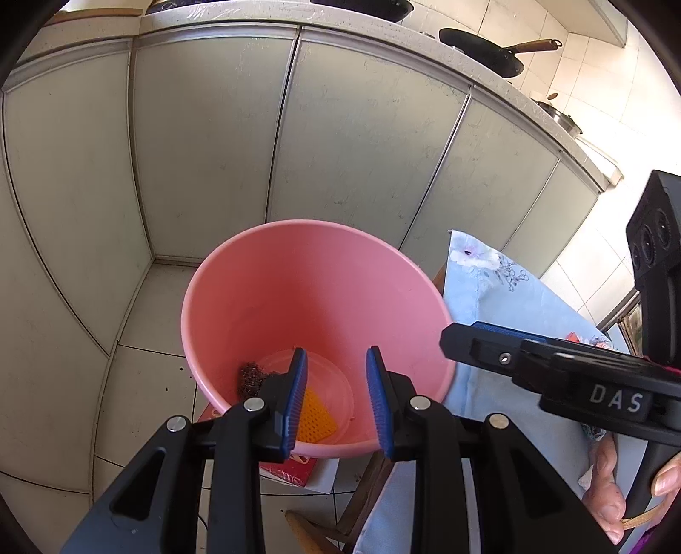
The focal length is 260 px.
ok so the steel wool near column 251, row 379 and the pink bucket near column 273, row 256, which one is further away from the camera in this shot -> the steel wool
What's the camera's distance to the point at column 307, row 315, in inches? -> approx. 14 in
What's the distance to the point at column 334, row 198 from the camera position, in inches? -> approx. 25 in
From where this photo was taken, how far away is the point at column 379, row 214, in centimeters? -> approx. 67 cm
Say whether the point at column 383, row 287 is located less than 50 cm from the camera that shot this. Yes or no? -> yes
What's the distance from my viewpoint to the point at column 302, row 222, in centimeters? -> approx. 26 cm
